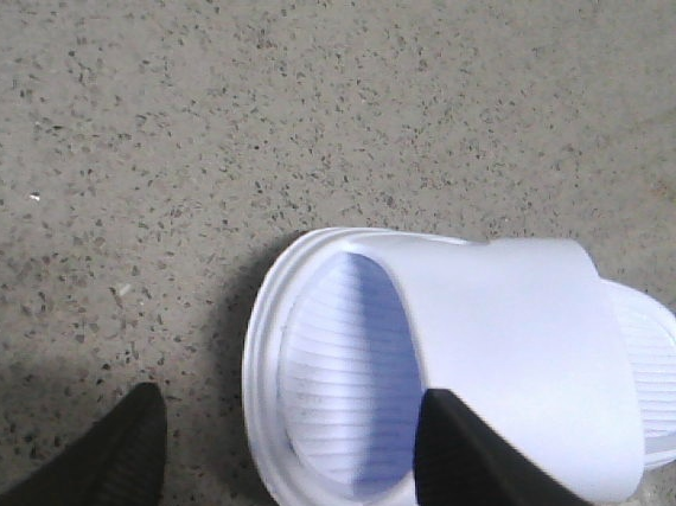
> How far should you strafe to line up with the slipper at (x=371, y=316), in m?
right by 0.026 m
> What advance is still needed to bring the fingertips level with the slipper at (x=371, y=316), in m?
0.074 m
